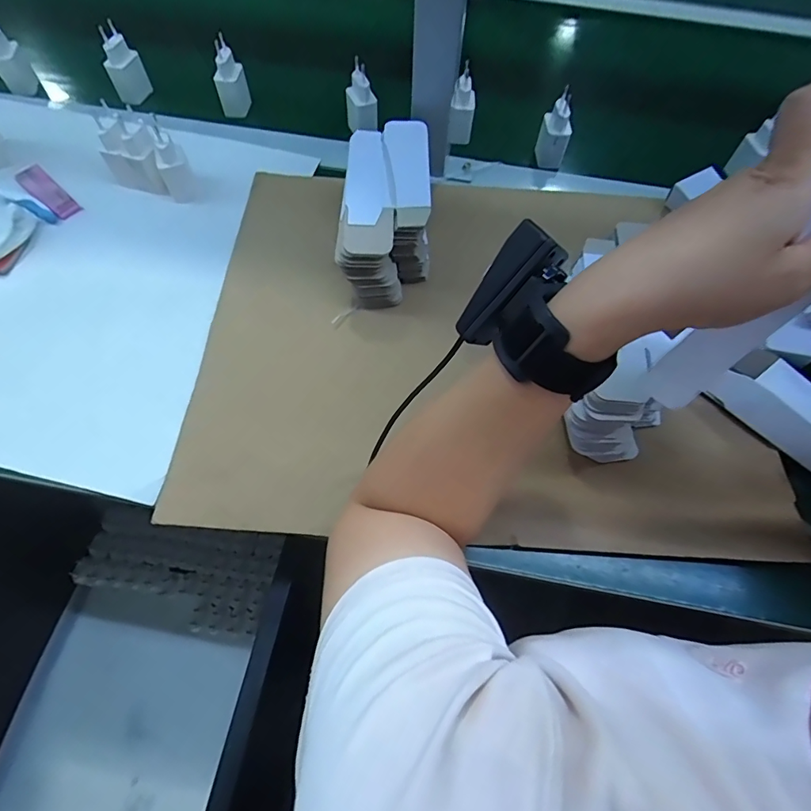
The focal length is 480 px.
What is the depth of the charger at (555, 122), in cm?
56.1
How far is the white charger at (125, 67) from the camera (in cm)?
59.6
